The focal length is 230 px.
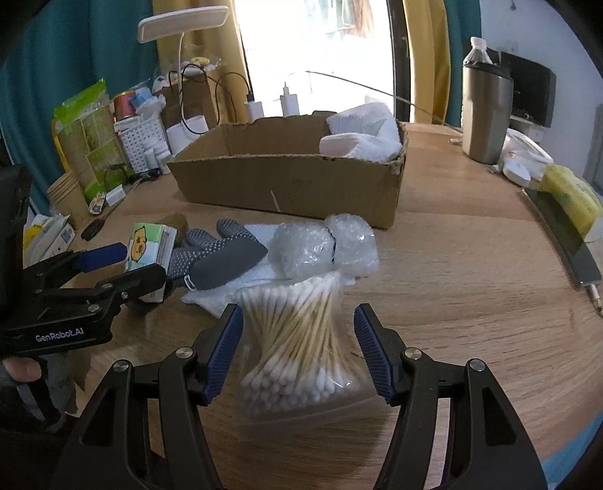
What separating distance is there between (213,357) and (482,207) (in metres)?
0.281

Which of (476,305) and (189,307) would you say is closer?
(476,305)

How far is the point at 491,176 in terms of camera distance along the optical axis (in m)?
0.239

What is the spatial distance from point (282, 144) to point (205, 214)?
141 millimetres

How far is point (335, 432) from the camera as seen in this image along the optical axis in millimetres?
94

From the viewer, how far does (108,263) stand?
17.1 centimetres

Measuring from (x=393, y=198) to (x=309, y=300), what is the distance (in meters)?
0.107

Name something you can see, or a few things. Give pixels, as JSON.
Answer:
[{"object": "phone", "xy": [565, 241]}, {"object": "yellow pack", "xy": [573, 196]}, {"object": "steel tumbler", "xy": [486, 113]}]

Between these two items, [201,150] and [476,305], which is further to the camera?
[201,150]

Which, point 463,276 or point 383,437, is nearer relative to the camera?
point 383,437

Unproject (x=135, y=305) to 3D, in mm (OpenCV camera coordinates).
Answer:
(-152, 55, 173)

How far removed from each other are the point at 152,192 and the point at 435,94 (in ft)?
3.507

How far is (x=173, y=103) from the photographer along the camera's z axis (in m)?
0.394

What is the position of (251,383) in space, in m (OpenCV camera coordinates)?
(-0.022, 0.065, 0.095)

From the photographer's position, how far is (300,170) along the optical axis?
0.586 feet

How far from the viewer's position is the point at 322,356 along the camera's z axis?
0.337 ft

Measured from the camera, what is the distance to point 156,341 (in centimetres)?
14.7

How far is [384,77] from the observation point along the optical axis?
38.85 inches
